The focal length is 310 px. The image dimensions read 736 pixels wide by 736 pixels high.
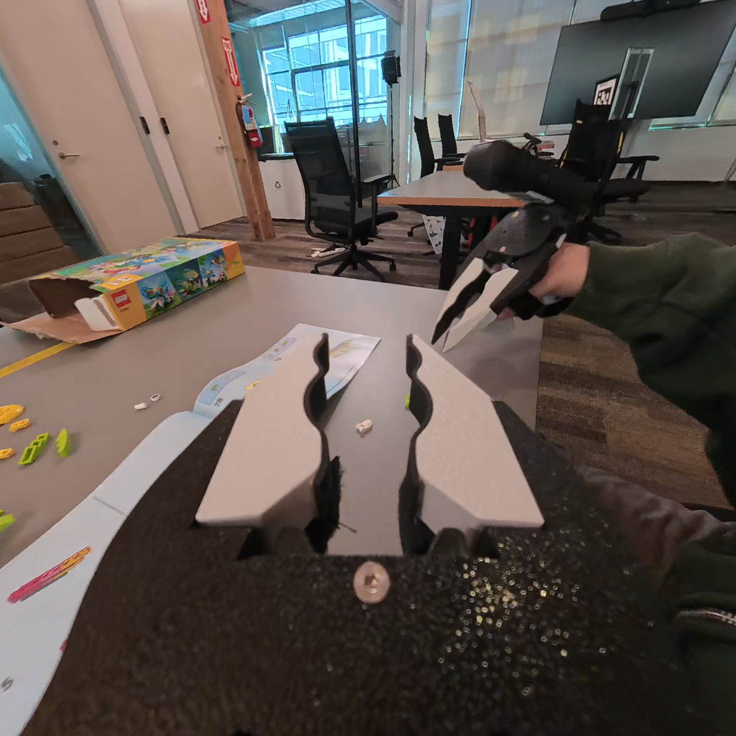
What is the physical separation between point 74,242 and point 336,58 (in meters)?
4.665

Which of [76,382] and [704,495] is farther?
[704,495]

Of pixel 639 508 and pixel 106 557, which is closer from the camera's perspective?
pixel 106 557

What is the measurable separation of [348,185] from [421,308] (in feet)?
5.578

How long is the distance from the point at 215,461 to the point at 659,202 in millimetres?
5949

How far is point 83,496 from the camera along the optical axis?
23.7 cm

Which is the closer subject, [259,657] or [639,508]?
[259,657]

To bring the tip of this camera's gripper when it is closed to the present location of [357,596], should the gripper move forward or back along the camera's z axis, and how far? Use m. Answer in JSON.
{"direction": "back", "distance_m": 0.103}

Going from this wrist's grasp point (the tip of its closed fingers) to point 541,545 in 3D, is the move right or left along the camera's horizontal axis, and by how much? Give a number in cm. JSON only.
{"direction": "right", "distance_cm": 3.3}

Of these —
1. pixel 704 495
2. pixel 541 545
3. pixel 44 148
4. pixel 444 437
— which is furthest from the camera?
pixel 44 148

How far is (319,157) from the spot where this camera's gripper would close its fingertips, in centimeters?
209.7

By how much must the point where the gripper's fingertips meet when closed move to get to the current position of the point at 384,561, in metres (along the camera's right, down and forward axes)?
(0.003, 0.048, -0.100)

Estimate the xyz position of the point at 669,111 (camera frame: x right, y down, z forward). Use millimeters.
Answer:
(3744, -3178, 3830)

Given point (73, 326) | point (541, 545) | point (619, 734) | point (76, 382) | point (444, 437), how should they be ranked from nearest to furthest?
point (619, 734), point (541, 545), point (444, 437), point (76, 382), point (73, 326)

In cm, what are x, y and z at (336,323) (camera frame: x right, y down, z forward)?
(-4.4, -6.3, 44.0)

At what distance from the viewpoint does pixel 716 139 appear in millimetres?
4386

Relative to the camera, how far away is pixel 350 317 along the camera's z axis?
1.488ft

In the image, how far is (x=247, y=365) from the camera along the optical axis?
354 mm

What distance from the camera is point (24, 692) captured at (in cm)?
14.3

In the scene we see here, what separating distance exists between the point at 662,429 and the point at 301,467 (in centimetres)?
150.3

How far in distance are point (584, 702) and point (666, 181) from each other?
7385 mm

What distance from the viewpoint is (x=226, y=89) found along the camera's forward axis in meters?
2.781

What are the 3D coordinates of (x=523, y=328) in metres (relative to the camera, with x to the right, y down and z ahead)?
(0.204, -0.052, 0.405)

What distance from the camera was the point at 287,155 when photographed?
385.8cm

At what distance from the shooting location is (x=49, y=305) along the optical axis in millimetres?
486

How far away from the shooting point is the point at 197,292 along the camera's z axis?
549 mm

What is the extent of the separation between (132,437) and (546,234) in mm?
413
